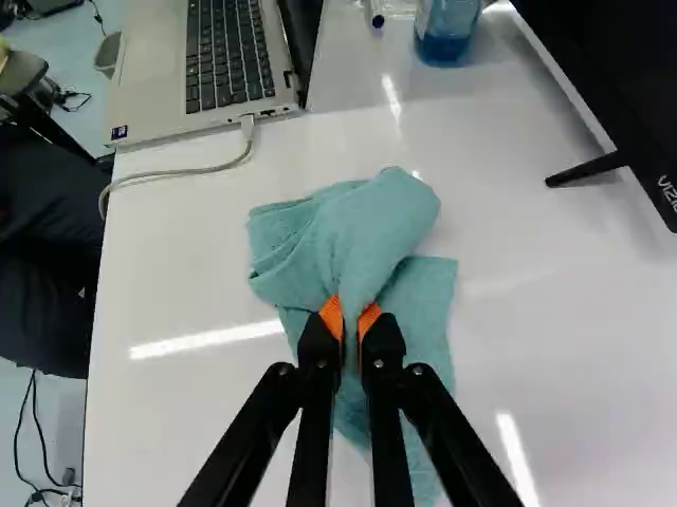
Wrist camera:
Q: i need the depth for the spot at pixel 193,256
[A] 12.4cm
[B] 23.1cm
A: B
Q: i need the depth for the spot at pixel 133,19
[A] 14.5cm
[B] 22.3cm
[C] 34.2cm
A: C
Q: i need the depth for the spot at pixel 379,388
[A] 47.0cm
[B] 11.4cm
[C] 95.5cm
[D] 23.1cm
A: B
Q: i need the depth for the spot at pixel 552,467
[A] 35.3cm
[B] 72.0cm
[C] 17.3cm
[D] 147.1cm
A: C
Q: i need the depth for the spot at pixel 161,283
[A] 10.8cm
[B] 22.2cm
[C] 45.8cm
A: B
Q: i need the depth for the spot at pixel 456,25
[A] 27.7cm
[B] 83.8cm
[C] 145.8cm
[D] 48.1cm
A: A
Q: How far is the spot at pixel 552,467 to the spot at pixel 454,432?
[A] 15.1cm
[B] 21.7cm
A: A
Q: What's the depth of the spot at pixel 454,432 in this frame?
[A] 18.6cm
[B] 9.5cm
A: B
